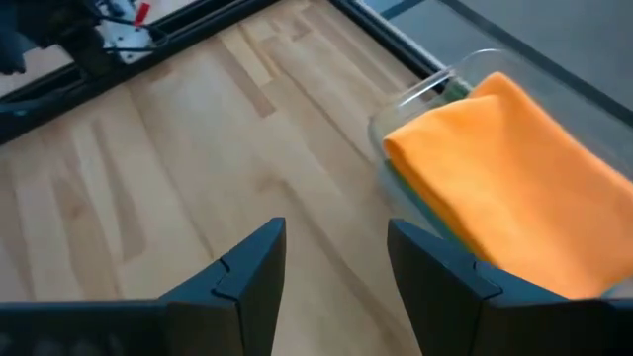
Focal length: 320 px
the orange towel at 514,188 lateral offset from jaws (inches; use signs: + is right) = +6.6
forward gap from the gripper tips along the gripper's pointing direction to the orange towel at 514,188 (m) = 0.166
